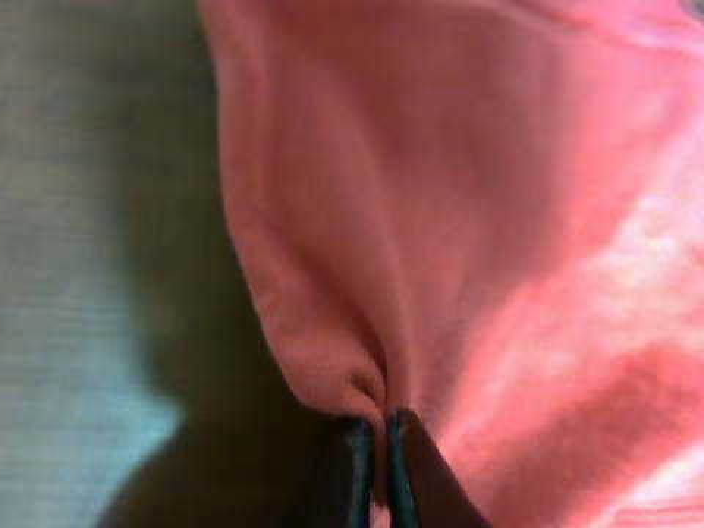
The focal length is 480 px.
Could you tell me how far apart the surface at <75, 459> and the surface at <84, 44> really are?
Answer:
87mm
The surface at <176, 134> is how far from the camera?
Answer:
96mm
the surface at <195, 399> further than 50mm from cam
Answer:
yes
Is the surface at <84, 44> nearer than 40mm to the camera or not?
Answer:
no
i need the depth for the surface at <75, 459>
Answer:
108mm
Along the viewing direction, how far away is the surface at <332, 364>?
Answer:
102mm
